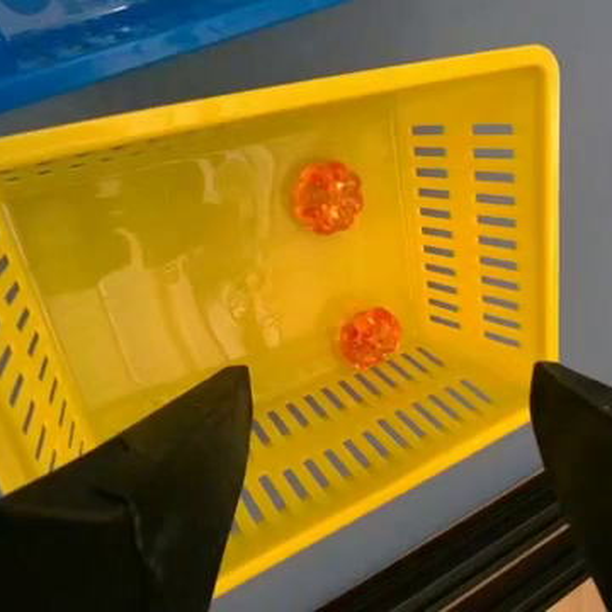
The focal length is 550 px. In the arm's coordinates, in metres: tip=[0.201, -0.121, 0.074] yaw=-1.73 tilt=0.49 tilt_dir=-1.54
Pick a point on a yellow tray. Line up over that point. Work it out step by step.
Yellow tray: at (17, 255)
Going straight down, the gripper lands at: (249, 299)
Gap right in the picture: about -0.064 m
Gap up in the picture: about 0.020 m
Picture right, in the arm's axes = (cos(yaw), sin(yaw)) = (cos(-1.73), sin(-1.73)) = (-0.159, -0.987)
Picture up, in the arm's axes = (-sin(yaw), cos(yaw)) = (0.987, -0.159)
Move = gap right * picture right + gap up * picture up = -0.064 * (-0.159, -0.987) + 0.020 * (0.987, -0.159) = (0.030, 0.060) m
Target = tip + move = (0.201, -0.121) + (0.030, 0.060) = (0.231, -0.061) m
Distance to move = sqrt(0.030^2 + 0.060^2) = 0.067 m
Lined up already (within 0.02 m)? 0.067 >= 0.02, so no
